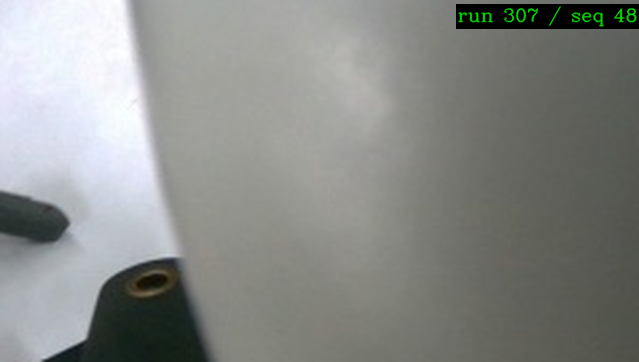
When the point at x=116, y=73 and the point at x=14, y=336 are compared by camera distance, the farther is the point at x=116, y=73.
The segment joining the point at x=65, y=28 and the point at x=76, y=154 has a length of 0.11 m.
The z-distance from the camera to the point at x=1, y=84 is 0.38 m.
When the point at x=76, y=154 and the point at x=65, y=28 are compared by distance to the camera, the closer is the point at x=76, y=154.
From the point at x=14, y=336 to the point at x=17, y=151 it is 0.11 m.
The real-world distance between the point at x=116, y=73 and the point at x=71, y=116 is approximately 0.04 m.
